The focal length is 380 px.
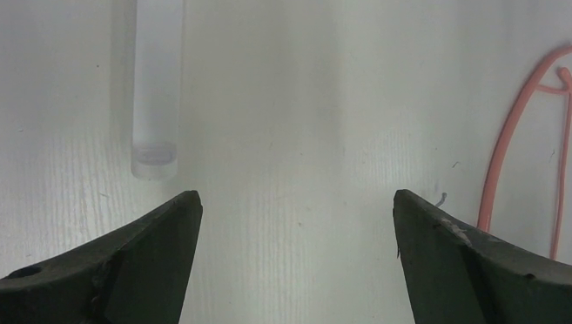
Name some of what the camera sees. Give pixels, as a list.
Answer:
- pink hanger (510, 130)

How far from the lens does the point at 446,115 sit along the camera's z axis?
351 millimetres

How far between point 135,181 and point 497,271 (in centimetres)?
24.6

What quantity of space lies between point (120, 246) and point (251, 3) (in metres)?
0.241

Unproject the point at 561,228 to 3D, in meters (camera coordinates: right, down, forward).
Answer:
(0.311, 0.075, 0.411)

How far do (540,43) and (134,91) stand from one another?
1.321 feet

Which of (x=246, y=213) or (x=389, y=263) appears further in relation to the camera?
(x=389, y=263)

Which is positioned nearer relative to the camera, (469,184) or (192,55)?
(192,55)

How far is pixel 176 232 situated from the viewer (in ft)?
0.403

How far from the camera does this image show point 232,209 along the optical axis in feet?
0.956

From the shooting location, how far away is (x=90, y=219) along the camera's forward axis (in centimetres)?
26.1

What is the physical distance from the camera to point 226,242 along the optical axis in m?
0.292

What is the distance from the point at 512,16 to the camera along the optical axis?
1.214 ft

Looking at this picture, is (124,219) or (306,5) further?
(306,5)

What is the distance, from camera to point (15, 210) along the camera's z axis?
0.810ft

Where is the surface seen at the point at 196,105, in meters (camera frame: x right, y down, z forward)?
(-0.066, -0.041, 0.279)

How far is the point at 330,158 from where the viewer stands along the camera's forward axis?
31.5 centimetres

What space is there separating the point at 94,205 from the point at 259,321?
0.502 feet
